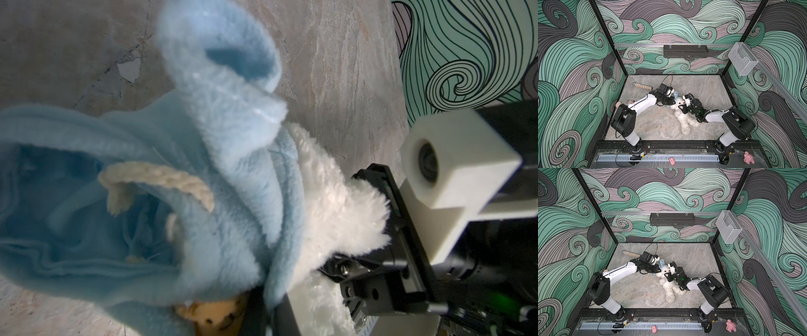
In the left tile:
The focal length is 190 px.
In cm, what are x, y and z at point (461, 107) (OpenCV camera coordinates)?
(49.1, -15.4, 46.9)

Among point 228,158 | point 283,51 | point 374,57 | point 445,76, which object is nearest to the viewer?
point 228,158

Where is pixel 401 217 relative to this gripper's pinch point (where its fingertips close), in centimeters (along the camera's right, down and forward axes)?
(9.8, -2.2, 4.0)

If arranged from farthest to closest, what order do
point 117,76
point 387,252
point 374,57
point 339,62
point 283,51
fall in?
point 374,57 → point 339,62 → point 283,51 → point 117,76 → point 387,252

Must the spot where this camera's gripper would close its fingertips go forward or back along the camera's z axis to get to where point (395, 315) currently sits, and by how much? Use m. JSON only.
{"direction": "forward", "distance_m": 0.030}

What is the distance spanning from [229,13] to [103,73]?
150 millimetres

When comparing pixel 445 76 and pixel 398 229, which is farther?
pixel 445 76

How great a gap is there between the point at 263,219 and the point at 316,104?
0.842ft

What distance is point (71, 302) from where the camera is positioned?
0.139m

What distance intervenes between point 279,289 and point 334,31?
1.220ft

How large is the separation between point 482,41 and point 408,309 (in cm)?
59.2

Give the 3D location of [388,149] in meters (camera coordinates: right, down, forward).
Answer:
(0.286, -0.051, 0.434)

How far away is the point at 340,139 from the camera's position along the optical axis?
1.067 ft

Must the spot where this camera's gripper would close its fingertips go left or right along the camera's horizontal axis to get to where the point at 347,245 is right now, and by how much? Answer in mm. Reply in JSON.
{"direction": "right", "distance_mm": 47}

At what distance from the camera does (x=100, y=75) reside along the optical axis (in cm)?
14.6

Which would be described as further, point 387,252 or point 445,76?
point 445,76

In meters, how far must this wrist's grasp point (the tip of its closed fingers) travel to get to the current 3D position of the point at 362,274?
0.082

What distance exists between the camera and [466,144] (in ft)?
0.237

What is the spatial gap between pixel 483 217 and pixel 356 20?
392 mm

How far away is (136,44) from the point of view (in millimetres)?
159

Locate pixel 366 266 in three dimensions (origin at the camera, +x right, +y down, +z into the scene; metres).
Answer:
(0.066, 0.056, 0.121)

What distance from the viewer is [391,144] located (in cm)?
43.9

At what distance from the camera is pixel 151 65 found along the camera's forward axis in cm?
16.5

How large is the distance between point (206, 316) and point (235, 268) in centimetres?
1.9

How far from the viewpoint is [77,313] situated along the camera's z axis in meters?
0.140

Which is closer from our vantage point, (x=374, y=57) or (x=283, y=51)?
(x=283, y=51)

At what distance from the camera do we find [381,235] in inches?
4.53
